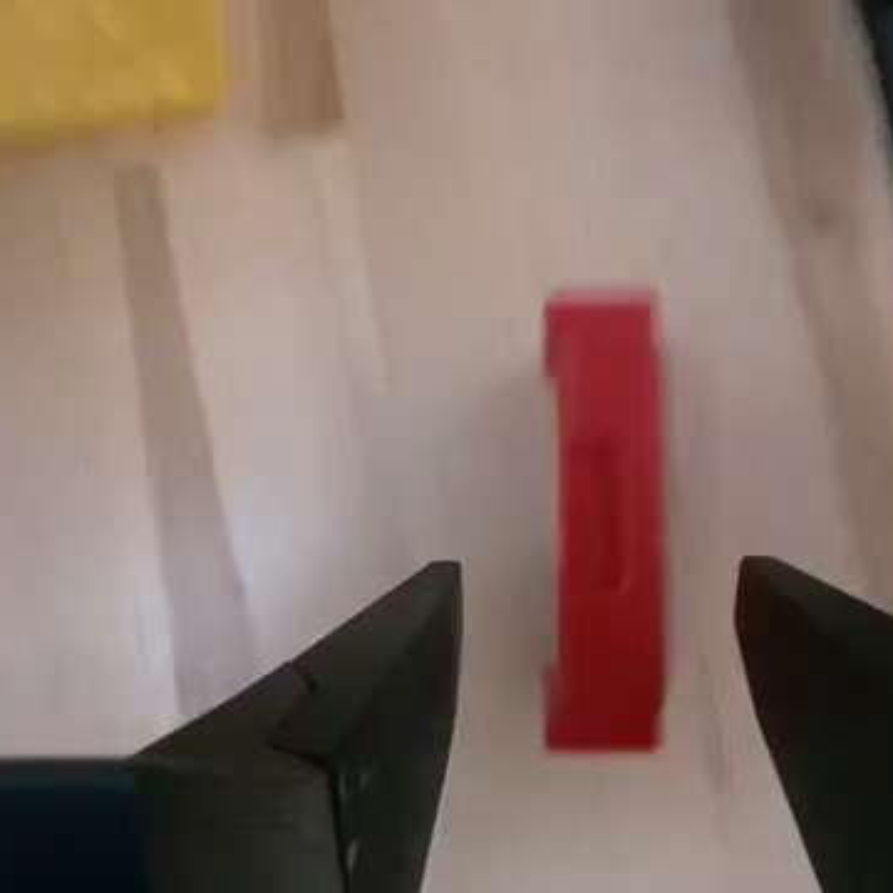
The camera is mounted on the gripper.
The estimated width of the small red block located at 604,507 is 1.5cm.
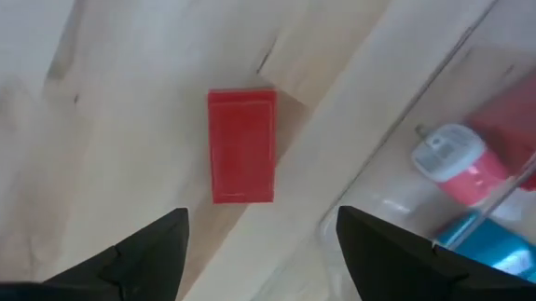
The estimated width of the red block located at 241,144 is 3.6cm.
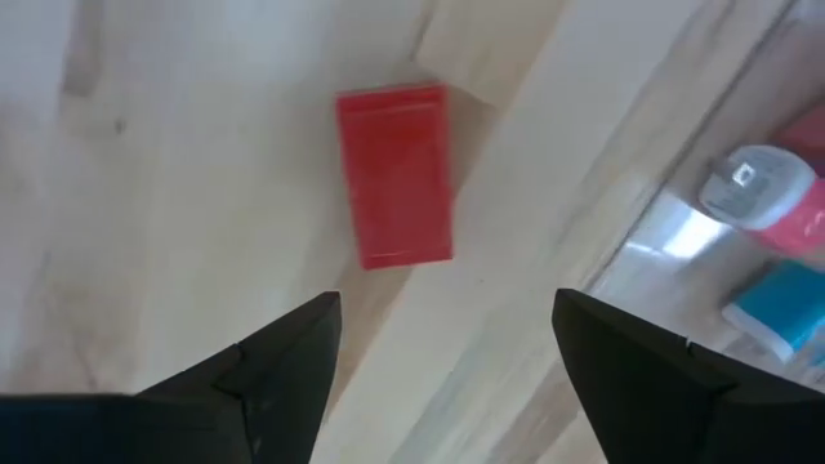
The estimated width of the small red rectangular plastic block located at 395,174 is 3.6cm.
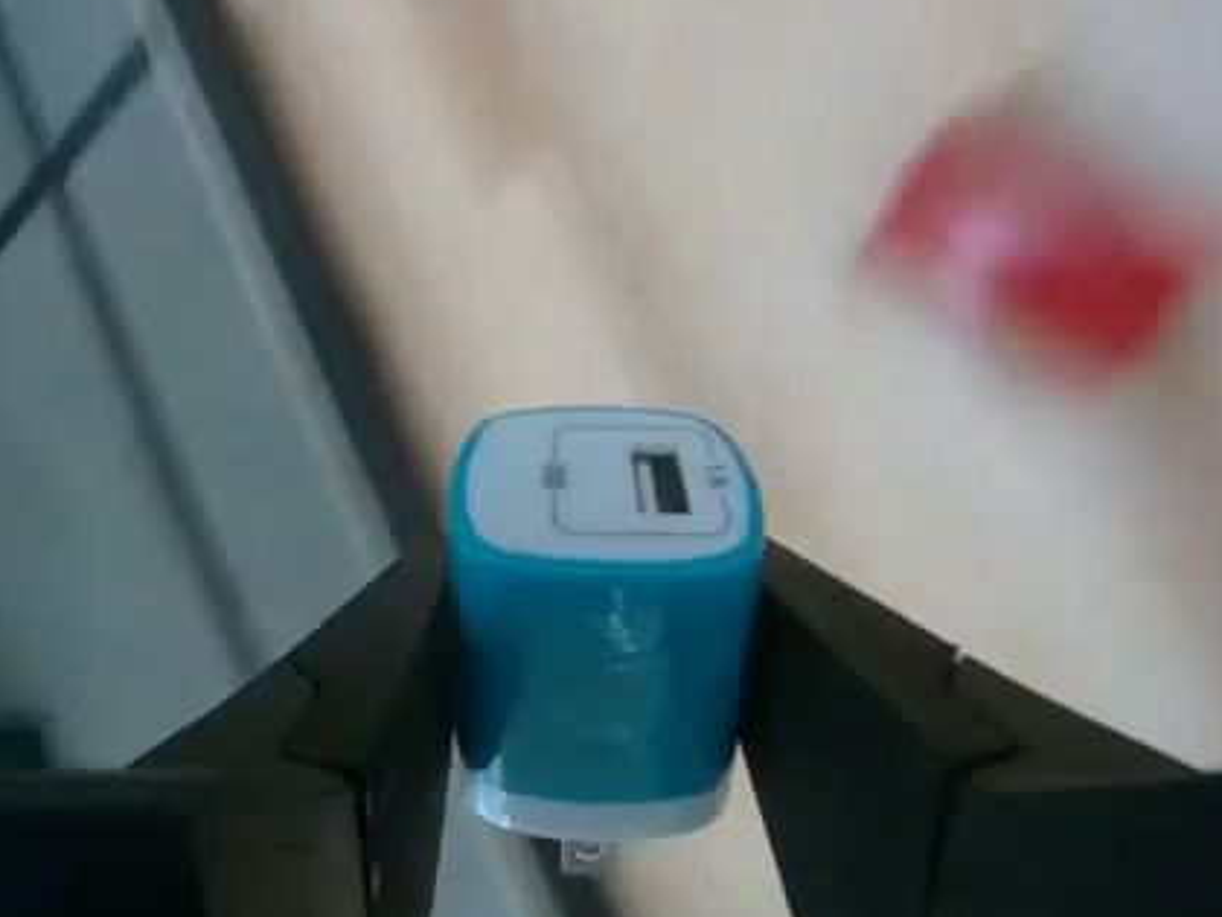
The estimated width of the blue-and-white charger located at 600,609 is 2.6cm.
